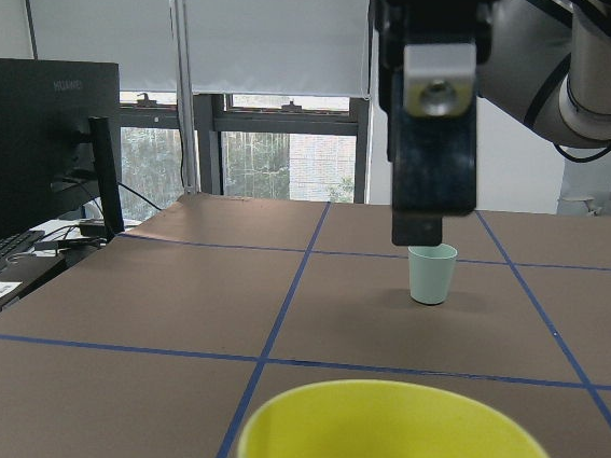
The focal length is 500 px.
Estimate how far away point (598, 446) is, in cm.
50.5
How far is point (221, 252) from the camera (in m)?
0.97
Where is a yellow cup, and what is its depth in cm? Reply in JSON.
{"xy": [342, 440], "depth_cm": 14.0}
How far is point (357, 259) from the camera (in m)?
0.97
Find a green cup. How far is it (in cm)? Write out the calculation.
Pixel: (432, 264)
Endpoints: (410, 274), (452, 274)
Size in pixels = 452 - 410 = 42 px
Actual size ≈ 6.5 cm
Depth = focal length * actual size / size in pixels = 500 * 6.5 / 42 = 77.4 cm
